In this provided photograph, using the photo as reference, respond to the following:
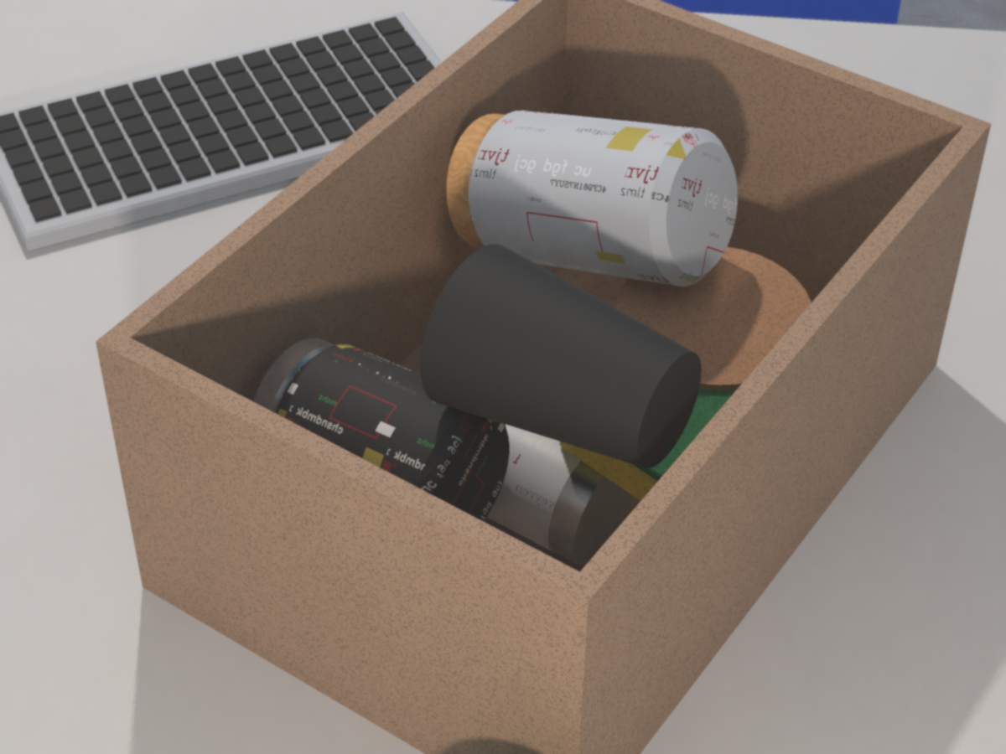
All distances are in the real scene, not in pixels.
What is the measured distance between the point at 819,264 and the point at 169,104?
0.438 m

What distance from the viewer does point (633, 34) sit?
1066mm

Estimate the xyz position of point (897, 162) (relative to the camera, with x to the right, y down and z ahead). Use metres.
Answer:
(0.208, -0.113, 1.011)

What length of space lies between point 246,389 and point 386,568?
174mm

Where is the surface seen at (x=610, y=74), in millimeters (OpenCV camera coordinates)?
(61, -172, 1094)

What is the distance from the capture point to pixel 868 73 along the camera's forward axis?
4.265 ft

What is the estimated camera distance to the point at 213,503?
0.878 m

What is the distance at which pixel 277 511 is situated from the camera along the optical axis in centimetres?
84.8

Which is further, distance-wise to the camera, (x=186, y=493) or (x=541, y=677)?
(x=186, y=493)

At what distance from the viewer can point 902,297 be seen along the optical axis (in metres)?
0.967

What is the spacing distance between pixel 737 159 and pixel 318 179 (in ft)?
0.858

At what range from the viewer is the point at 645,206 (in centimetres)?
92.5

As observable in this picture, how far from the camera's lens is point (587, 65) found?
1100mm

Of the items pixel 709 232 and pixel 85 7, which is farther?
pixel 85 7

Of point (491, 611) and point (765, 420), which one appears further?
point (765, 420)

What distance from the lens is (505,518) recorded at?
3.175 ft

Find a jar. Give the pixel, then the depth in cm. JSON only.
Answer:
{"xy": [595, 194], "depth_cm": 94.2}

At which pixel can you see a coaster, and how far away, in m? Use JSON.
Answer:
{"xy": [722, 313], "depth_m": 0.973}

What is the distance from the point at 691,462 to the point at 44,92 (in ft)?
2.132
